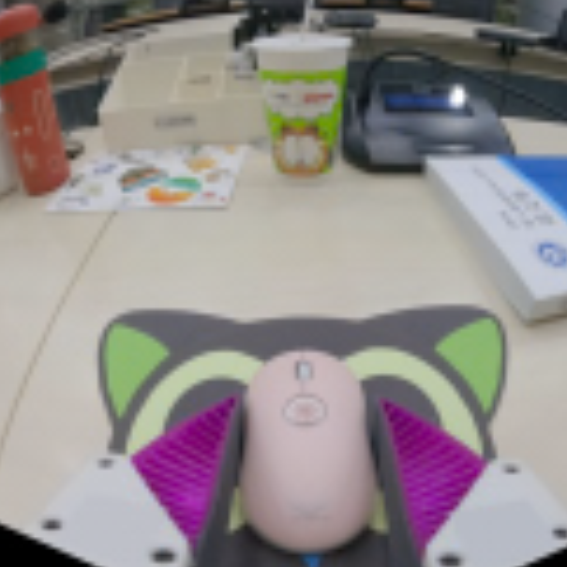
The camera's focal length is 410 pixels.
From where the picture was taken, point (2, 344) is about 0.25m away.
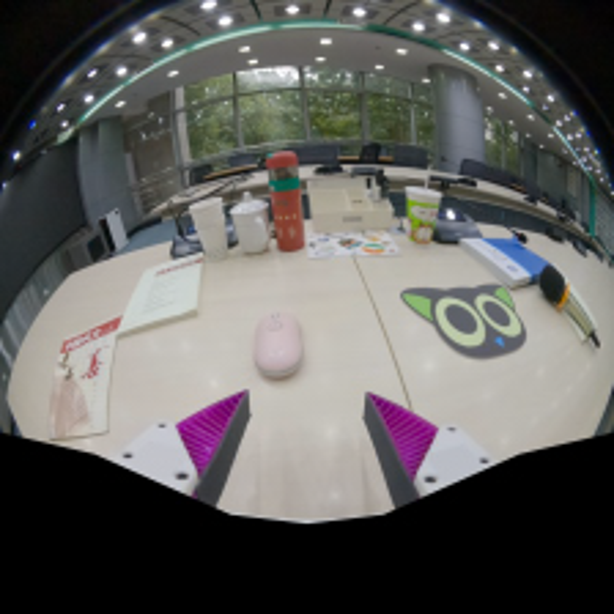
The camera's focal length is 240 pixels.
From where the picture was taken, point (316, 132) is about 3.98m away.
